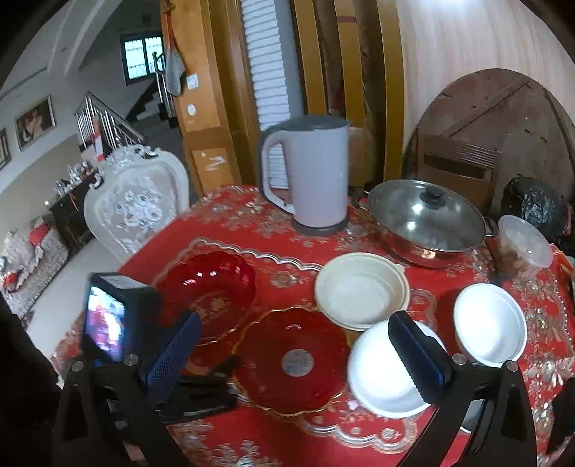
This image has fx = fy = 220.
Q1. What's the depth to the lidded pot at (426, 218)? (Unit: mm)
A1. 456

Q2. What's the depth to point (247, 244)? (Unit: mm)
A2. 509

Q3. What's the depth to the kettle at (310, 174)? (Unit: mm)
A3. 426

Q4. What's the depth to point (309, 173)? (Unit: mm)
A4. 424

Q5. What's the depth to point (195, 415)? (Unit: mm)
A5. 117

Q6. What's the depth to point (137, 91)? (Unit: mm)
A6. 3021

